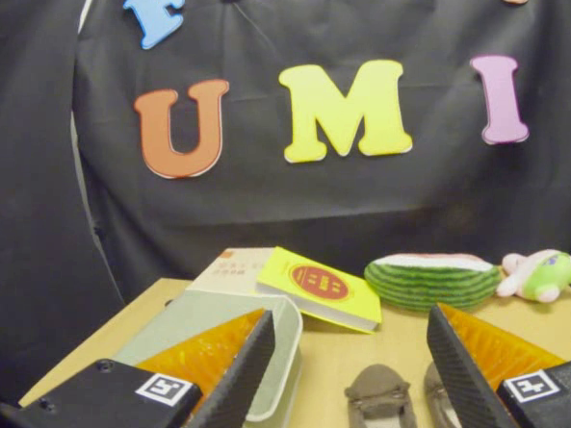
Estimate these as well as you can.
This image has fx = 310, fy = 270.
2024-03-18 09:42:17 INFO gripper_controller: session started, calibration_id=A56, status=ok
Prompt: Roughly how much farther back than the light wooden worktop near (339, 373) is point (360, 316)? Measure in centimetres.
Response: 9.3cm

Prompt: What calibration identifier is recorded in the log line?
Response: A56

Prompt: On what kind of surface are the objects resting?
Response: A light wooden tabletop.

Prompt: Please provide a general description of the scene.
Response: Several objects, including a pale grey-green tray, a yellow box or book, and soft-looking toys, rest on a table in front of a dark backdrop. Large colourful letters are attached to the backdrop. Two gripper fingers with orange inner surfaces and printed square markers extend into the foreground.

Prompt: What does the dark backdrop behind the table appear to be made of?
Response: The backdrop appears to be made of black fabric or a similar flexible sheet.

